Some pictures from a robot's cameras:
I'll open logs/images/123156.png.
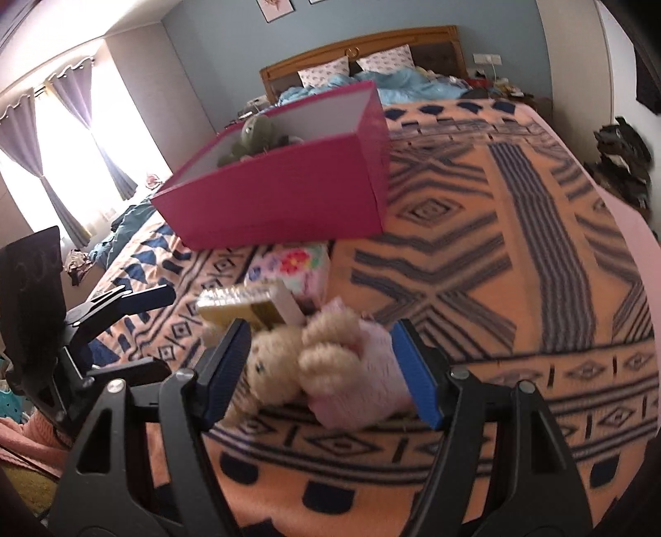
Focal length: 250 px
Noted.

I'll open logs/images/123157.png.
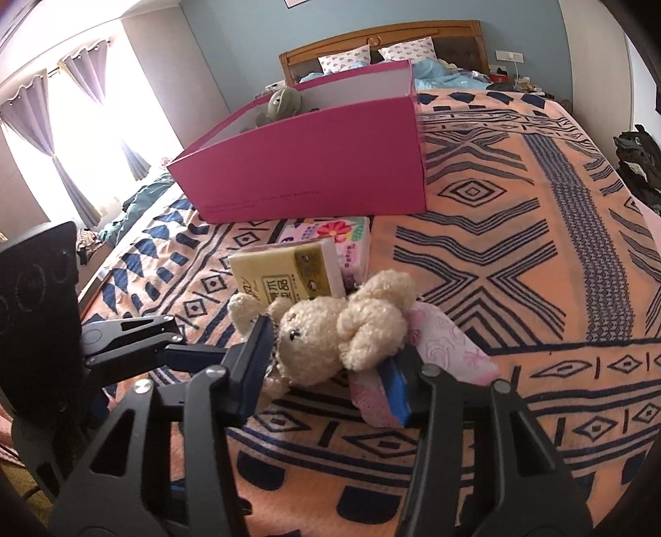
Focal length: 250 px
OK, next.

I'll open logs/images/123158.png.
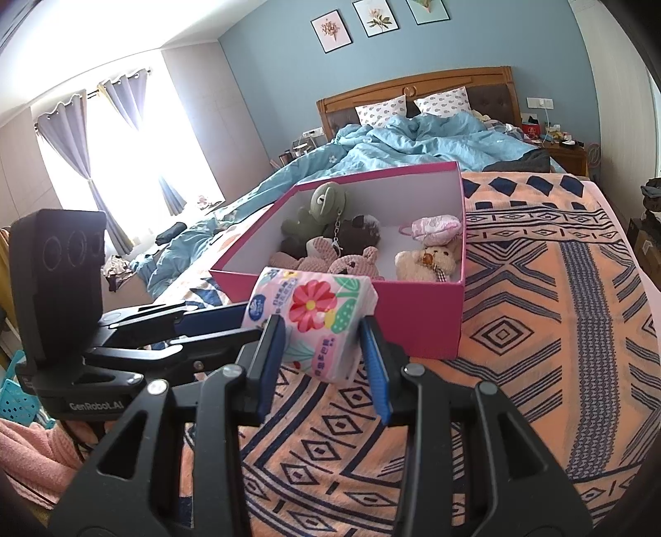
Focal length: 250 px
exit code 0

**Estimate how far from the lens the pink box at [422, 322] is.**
~19.0 centimeters

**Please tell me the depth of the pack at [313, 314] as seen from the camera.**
~12.3 centimeters

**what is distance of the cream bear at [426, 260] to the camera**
~27.2 centimeters

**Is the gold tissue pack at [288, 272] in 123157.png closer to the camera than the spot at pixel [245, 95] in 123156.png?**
yes

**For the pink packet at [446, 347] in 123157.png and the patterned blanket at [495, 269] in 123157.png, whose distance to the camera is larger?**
the patterned blanket

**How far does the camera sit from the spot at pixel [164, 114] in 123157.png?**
~184.7 centimeters

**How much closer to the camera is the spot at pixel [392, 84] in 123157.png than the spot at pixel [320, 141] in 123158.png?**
208.4 centimeters

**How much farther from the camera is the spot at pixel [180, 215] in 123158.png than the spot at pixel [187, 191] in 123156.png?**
208.2 centimeters

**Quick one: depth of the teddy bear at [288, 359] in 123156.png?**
~12.7 centimeters

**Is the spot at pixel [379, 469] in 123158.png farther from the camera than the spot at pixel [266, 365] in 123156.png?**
yes

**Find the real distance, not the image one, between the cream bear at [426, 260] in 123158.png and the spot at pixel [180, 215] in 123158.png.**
~263.3 centimeters

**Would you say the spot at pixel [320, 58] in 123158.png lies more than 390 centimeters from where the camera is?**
no

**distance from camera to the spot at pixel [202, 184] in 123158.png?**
~245.5 centimeters

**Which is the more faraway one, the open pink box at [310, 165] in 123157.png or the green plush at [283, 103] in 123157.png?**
the green plush

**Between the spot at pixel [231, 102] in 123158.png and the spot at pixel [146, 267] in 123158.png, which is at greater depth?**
the spot at pixel [231, 102] in 123158.png

